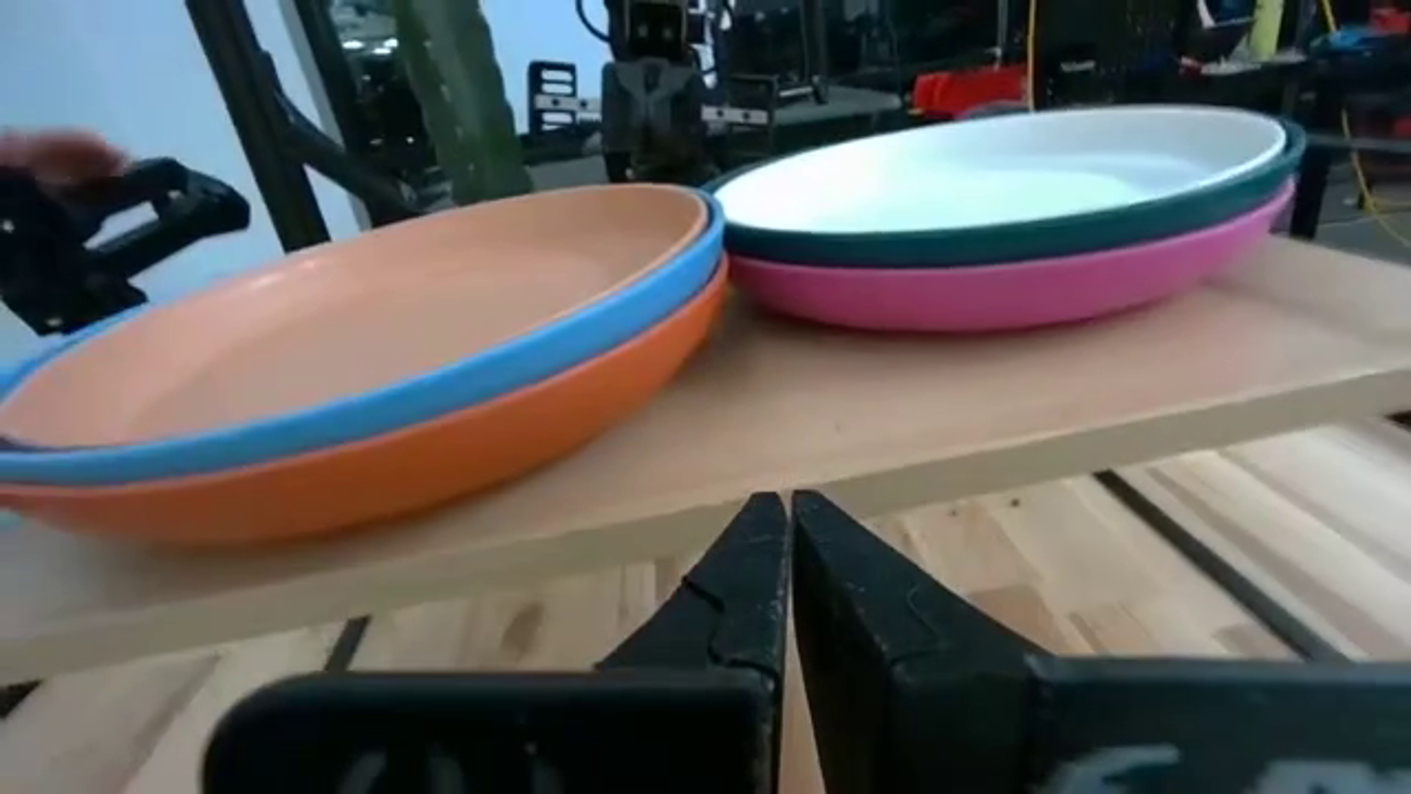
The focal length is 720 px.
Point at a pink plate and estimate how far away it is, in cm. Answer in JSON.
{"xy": [1030, 294], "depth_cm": 18.4}
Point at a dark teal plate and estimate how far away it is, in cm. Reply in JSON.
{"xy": [1169, 217], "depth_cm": 17.6}
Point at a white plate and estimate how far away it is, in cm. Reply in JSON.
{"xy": [1010, 168], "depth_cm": 31.8}
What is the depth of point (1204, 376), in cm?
17.1
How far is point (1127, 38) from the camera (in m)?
2.166
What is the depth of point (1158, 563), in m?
0.321
